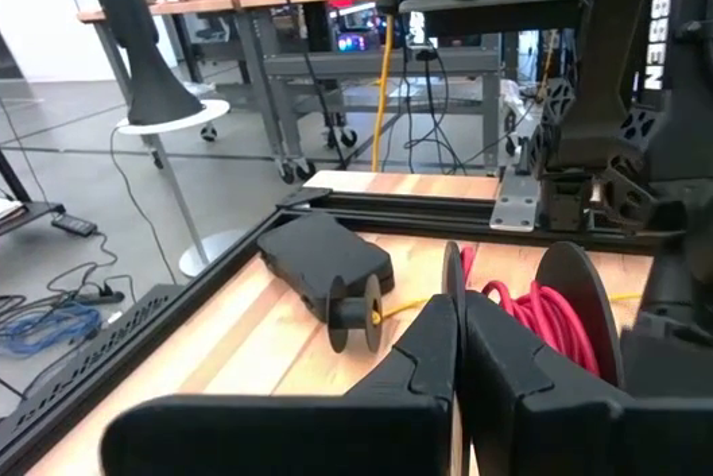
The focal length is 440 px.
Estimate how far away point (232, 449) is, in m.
0.034
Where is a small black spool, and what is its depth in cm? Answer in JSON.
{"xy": [349, 312], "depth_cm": 37.3}
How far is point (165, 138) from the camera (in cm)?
351.5
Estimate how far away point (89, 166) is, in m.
3.122
